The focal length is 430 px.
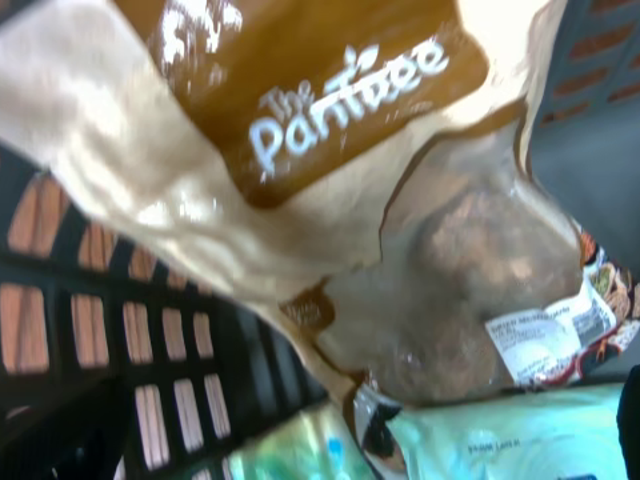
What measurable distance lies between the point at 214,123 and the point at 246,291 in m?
0.06

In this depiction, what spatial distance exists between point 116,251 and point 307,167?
0.09 metres

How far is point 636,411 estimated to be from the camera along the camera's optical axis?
0.210 ft

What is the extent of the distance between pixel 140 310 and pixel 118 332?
0.048 ft

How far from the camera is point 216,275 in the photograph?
14.1 centimetres

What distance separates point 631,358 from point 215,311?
0.668ft

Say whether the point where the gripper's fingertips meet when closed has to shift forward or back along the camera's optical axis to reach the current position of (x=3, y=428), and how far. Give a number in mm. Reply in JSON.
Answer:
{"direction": "back", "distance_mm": 22}

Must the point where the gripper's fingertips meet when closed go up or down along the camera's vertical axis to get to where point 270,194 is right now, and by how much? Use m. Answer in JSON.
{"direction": "up", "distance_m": 0.046}

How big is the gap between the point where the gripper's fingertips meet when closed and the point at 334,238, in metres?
0.05

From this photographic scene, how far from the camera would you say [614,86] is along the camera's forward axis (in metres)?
0.19

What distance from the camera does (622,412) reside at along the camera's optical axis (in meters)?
0.07

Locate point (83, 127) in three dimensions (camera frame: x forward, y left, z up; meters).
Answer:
(0.113, 0.058, 0.028)

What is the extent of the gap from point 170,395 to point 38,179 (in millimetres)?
92

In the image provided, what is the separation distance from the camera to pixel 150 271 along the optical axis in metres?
0.18

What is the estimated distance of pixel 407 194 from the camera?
0.425ft

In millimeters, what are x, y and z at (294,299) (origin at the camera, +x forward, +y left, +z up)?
(155, 9, -21)

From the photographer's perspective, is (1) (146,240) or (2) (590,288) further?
(2) (590,288)

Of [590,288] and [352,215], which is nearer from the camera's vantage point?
[352,215]

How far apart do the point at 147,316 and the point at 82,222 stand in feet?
0.16

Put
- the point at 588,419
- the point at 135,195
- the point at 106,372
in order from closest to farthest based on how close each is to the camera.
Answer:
1. the point at 588,419
2. the point at 135,195
3. the point at 106,372

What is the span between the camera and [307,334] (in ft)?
0.54

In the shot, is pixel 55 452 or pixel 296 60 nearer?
pixel 55 452

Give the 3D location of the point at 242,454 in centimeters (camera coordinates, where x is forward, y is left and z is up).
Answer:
(18.9, 3.3, -9.2)

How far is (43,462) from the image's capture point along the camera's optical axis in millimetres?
77

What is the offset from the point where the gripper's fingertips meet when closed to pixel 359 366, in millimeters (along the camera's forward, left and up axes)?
(91, -9, -20)

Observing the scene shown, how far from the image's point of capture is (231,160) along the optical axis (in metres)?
0.11

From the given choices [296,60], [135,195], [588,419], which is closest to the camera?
[588,419]
